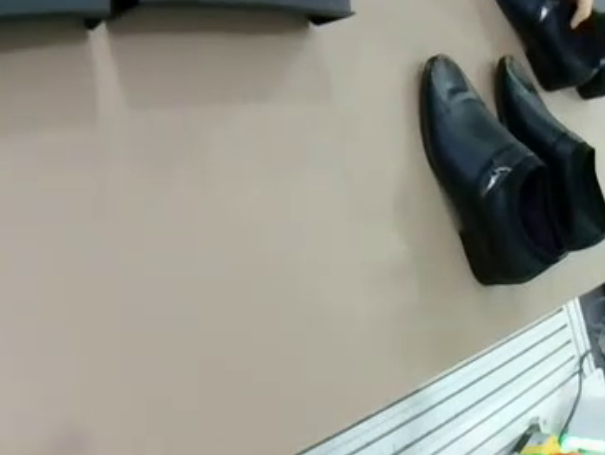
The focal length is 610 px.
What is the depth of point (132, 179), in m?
0.440
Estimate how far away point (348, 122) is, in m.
0.585
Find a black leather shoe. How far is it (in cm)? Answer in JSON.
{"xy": [493, 181], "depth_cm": 61.2}
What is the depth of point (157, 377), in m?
0.436
